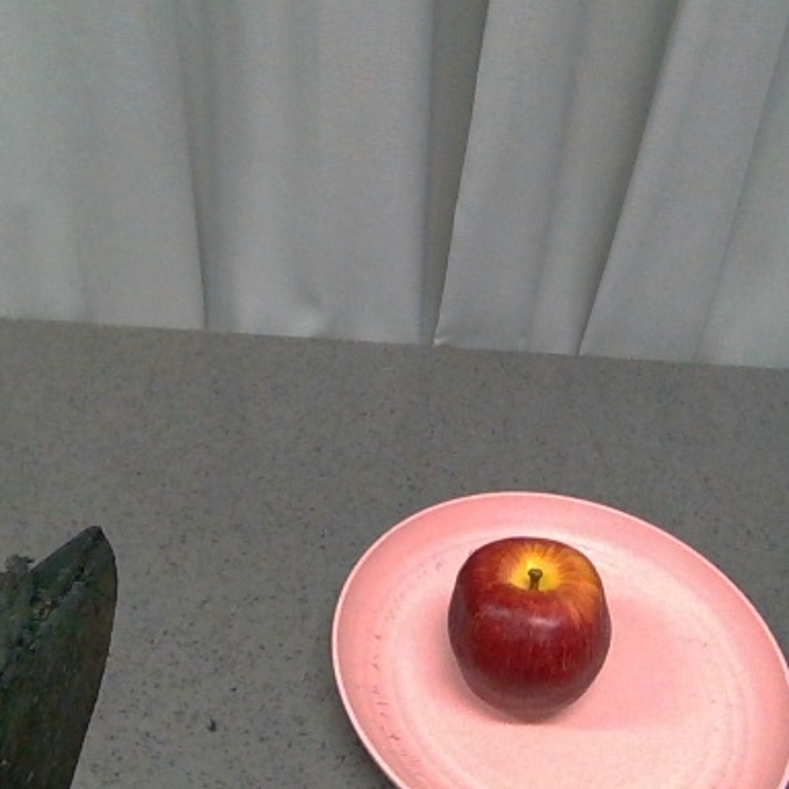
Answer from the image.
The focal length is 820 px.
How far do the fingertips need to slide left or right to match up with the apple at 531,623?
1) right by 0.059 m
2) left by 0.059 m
1
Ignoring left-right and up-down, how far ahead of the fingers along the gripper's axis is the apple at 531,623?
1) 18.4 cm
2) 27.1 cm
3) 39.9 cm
1
